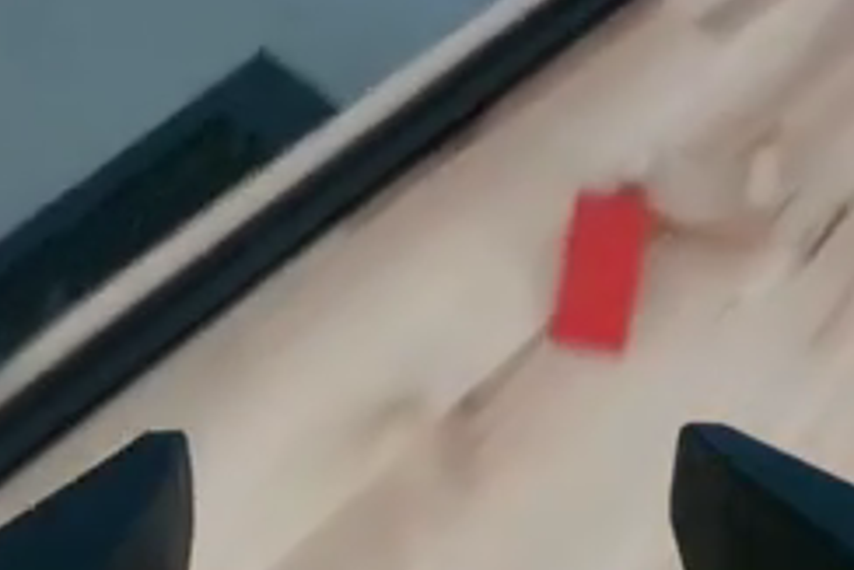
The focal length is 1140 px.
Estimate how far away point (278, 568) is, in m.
0.412
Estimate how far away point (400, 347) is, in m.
0.459
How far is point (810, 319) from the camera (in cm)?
45.7
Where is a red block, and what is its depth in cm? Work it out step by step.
Position in the image: (607, 239)
Opposite edges: (585, 349), (617, 191)
Size in the image = sqrt((617 - 585)**2 + (349 - 191)**2) = 161 px
Real size ~ 6.6 cm
Depth = focal length * real size / size in the image = 1140 * 6.6 / 161 = 46.7 cm
